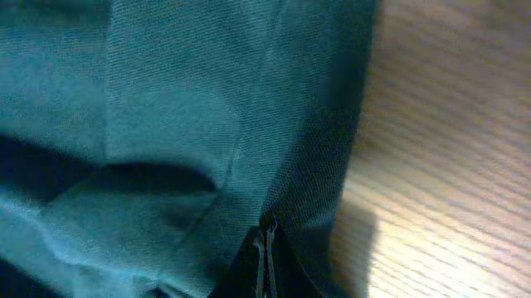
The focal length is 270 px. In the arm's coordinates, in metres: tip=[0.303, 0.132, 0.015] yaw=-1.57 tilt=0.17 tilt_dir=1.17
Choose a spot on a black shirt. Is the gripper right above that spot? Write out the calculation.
Black shirt: pixel (166, 108)
Going straight down, the gripper lands at: (268, 220)
Offset right in the picture ≈ -0.042 m
Offset up in the picture ≈ 0.044 m
Picture right, in the arm's axes = (cos(yaw), sin(yaw)) = (cos(-1.57), sin(-1.57)) = (0.001, -1.000)
Picture up, in the arm's axes = (-sin(yaw), cos(yaw)) = (1.000, 0.001)
Move = offset right * picture right + offset up * picture up = -0.042 * (0.001, -1.000) + 0.044 * (1.000, 0.001) = (0.044, 0.042) m
Target = tip + move = (0.303, 0.132) + (0.044, 0.042) = (0.347, 0.174) m
Distance to move = sqrt(0.044^2 + 0.042^2) = 0.061 m
Lined up (within 0.02 m)? 0.061 >= 0.02, so no
